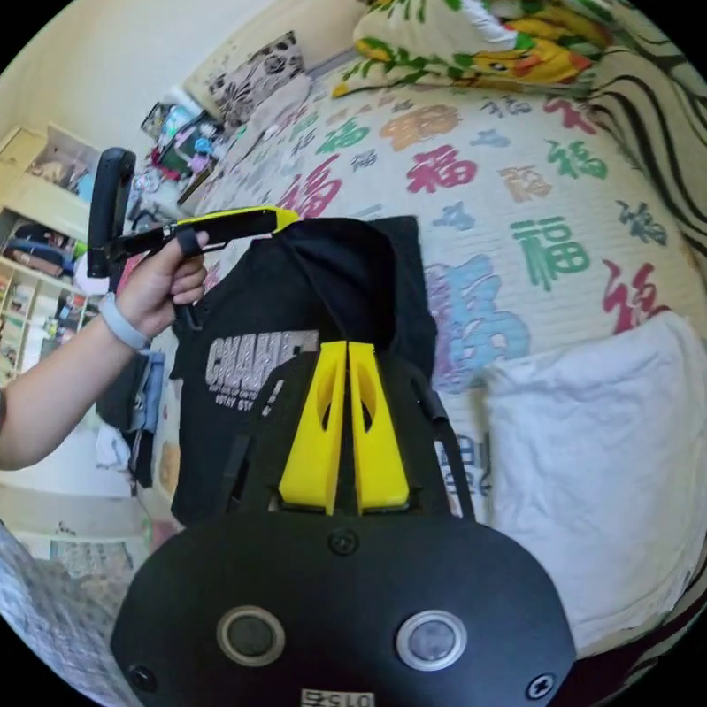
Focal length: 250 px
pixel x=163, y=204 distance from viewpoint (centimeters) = 120.5
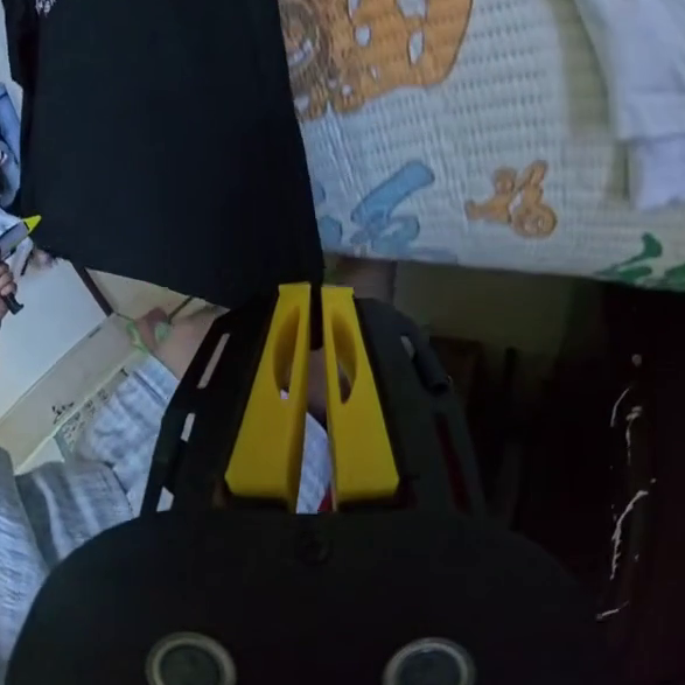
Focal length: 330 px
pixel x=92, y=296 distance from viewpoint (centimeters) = 227.4
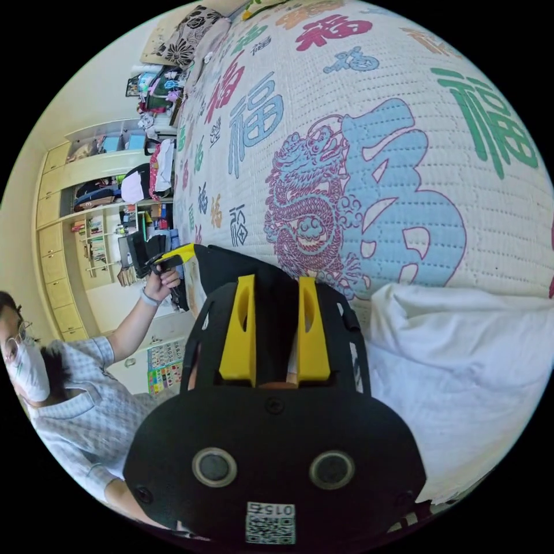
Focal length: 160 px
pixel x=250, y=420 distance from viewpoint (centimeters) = 4.0
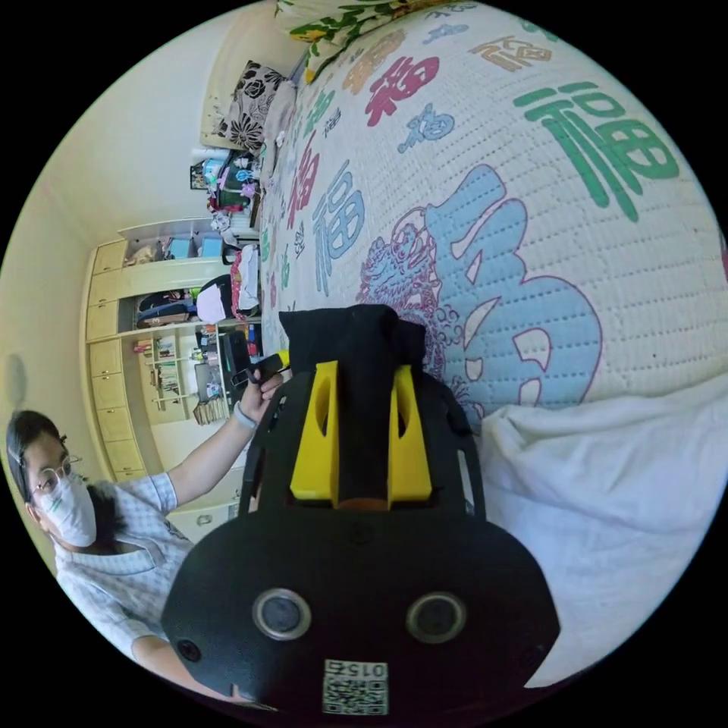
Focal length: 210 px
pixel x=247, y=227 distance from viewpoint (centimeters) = 134.2
